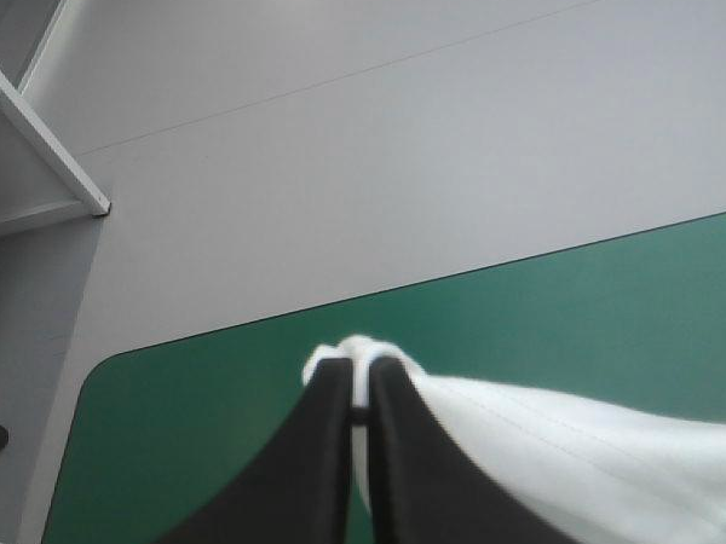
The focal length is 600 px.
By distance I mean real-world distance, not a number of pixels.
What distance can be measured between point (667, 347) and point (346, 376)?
37.4 centimetres

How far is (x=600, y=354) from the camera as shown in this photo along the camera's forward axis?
0.424 metres

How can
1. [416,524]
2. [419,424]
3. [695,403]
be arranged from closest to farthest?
[416,524]
[419,424]
[695,403]

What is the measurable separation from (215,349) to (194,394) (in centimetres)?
4.3

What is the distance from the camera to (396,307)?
0.499 meters

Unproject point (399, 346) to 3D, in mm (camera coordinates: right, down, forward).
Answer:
(29, 59, 475)

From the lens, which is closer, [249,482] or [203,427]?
[249,482]

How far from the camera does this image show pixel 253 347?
20.29 inches

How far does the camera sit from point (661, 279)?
0.447m

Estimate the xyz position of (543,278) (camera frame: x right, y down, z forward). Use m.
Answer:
(0.143, 0.005, 0.476)

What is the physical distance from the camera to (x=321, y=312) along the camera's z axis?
0.517 meters

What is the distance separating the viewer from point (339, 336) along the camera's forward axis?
1.633ft

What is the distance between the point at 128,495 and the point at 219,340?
137mm

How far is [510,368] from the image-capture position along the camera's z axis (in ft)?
1.435

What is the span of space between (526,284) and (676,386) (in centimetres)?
12.6

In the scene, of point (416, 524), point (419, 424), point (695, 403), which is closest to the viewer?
point (416, 524)

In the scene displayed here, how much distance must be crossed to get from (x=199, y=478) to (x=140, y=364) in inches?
5.34

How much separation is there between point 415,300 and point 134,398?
25.3 centimetres

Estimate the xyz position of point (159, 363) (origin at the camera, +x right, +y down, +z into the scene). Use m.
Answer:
(-0.180, 0.081, 0.535)

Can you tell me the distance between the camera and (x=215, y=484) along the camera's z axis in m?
0.445

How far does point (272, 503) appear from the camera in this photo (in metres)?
0.070

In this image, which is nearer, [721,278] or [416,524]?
[416,524]
